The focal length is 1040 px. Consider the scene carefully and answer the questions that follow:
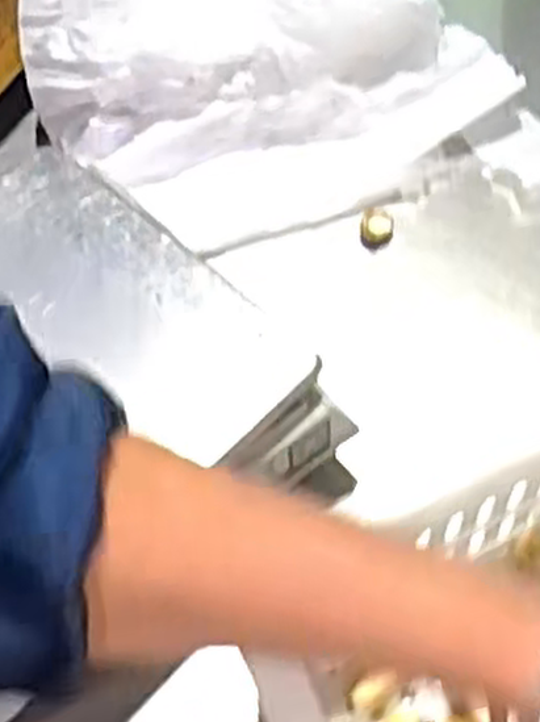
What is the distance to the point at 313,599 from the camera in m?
0.289

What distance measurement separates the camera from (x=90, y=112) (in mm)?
618

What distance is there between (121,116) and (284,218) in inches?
4.61

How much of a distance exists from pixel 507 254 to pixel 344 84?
0.141m

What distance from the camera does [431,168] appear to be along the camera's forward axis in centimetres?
60.8

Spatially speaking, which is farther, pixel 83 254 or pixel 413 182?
pixel 413 182

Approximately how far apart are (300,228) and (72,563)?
1.172 feet

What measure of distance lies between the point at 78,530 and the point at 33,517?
0.46 inches

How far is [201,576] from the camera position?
11.36 inches

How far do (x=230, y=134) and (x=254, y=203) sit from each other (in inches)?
1.85

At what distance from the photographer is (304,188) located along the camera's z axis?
60.7 cm

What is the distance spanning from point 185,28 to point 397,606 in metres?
0.422

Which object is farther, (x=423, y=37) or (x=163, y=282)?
(x=423, y=37)

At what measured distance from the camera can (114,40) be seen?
1.971 ft

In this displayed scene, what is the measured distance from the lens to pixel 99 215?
487 millimetres

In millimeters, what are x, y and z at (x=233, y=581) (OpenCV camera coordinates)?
(-10, 62, 289)

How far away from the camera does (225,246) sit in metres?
0.589

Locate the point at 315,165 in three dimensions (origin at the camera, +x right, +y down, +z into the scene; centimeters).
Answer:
(2.8, -11.6, 61.7)

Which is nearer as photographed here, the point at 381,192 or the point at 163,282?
the point at 163,282

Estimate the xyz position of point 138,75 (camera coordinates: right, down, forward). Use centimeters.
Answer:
(-7.4, -16.3, 60.8)

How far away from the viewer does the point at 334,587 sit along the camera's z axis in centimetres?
28.9
